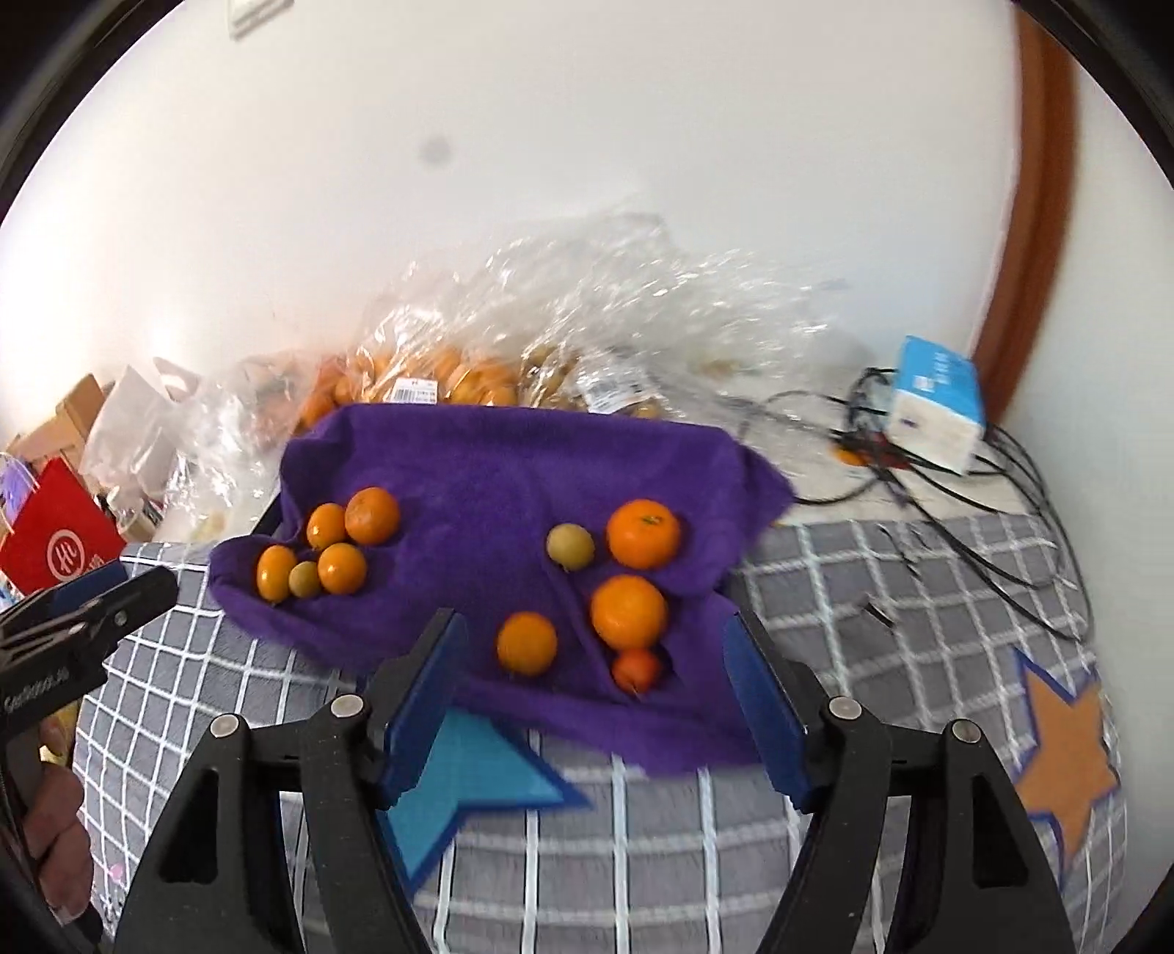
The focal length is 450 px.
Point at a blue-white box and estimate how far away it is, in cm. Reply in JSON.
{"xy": [935, 412], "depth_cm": 29.6}
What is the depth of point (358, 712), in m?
0.067
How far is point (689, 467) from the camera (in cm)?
30.6
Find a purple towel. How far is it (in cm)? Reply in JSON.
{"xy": [483, 481], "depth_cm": 32.9}
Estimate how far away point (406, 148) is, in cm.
30.1
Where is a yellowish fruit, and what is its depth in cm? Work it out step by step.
Position in the image: (569, 544)
Edge pixels: (570, 523), (570, 571)
Apparent span = 571 − 523 = 48 px
Actual span ≈ 2.8 cm
Distance = focal length × actual span ÷ apparent span = 450 × 2.8 ÷ 48 = 26.2 cm
